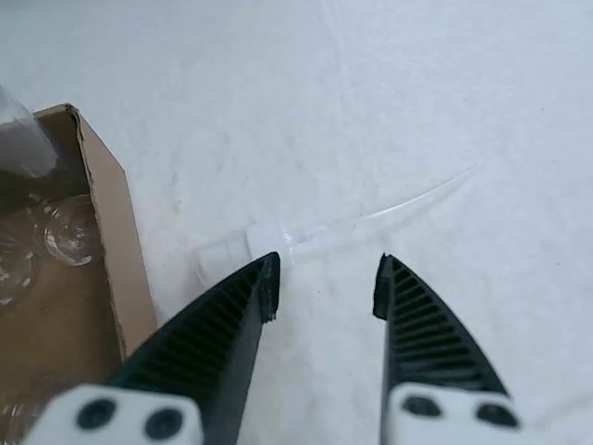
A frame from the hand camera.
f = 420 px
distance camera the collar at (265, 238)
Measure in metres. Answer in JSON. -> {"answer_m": 0.202}
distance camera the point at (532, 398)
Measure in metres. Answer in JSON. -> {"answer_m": 0.169}
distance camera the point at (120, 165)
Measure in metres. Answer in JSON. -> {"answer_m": 0.235}
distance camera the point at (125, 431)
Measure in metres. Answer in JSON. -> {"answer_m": 0.069}
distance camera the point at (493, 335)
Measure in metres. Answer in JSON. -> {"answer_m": 0.182}
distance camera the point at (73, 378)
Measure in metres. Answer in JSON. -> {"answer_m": 0.182}
